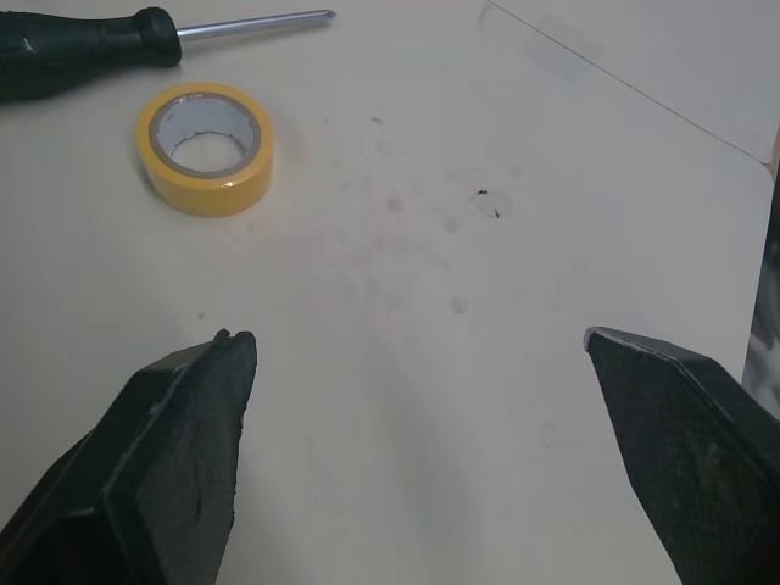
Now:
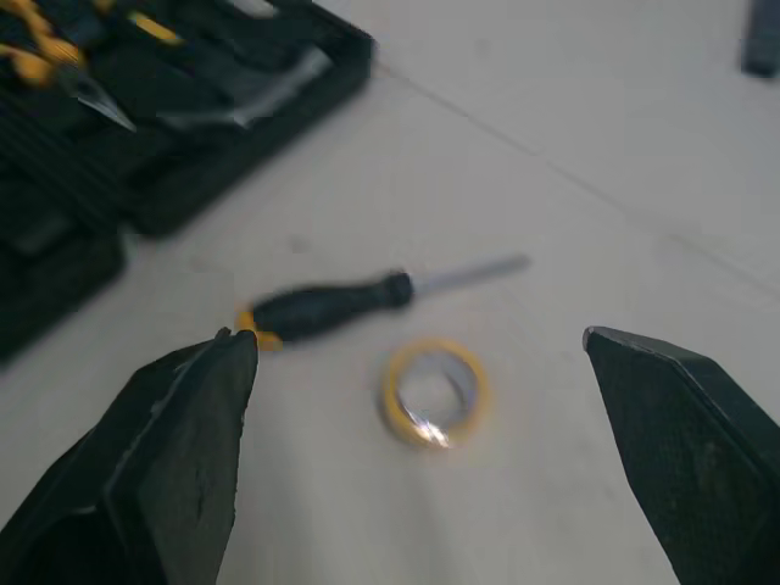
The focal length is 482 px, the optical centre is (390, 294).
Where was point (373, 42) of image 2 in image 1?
out of view
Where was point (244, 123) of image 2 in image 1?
out of view
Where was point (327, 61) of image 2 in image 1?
out of view
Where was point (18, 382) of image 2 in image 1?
out of view
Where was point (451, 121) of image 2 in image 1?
out of view
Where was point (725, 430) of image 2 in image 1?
on the gripper
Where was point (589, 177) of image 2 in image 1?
out of view
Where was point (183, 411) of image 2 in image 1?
on the gripper
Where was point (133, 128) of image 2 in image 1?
out of view
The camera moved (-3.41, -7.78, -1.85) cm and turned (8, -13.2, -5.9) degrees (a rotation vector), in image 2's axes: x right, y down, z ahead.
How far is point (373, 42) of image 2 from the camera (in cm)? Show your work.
In image 1: out of view, so can't triangulate
Depth by eye ≈ 30.1 cm
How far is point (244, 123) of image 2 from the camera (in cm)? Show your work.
In image 1: out of view, so can't triangulate
Depth by eye ≈ 26.9 cm
